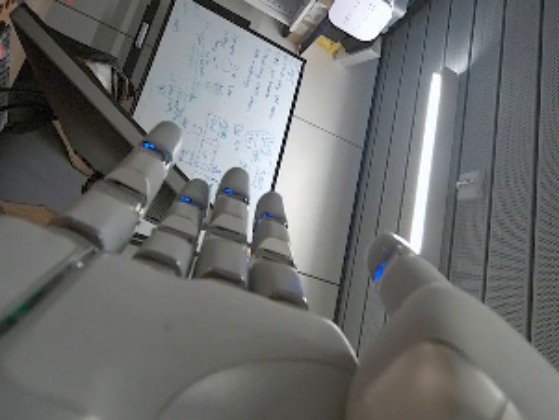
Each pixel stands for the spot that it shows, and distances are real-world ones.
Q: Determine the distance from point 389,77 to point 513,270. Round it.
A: 171 centimetres
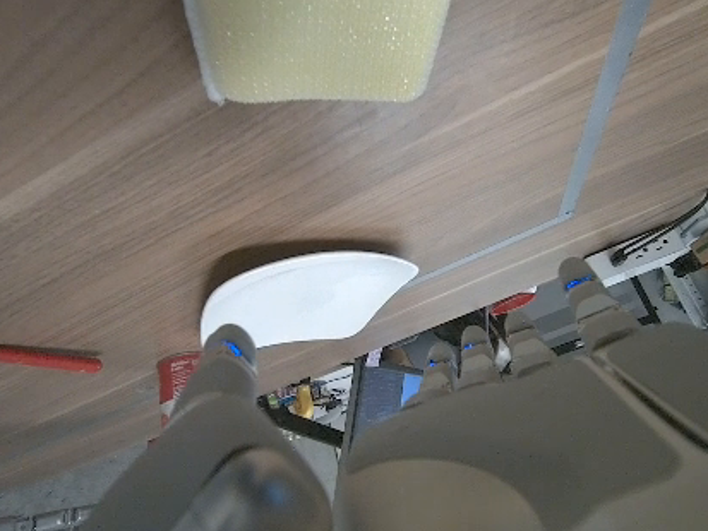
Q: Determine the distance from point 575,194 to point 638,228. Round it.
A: 26 centimetres
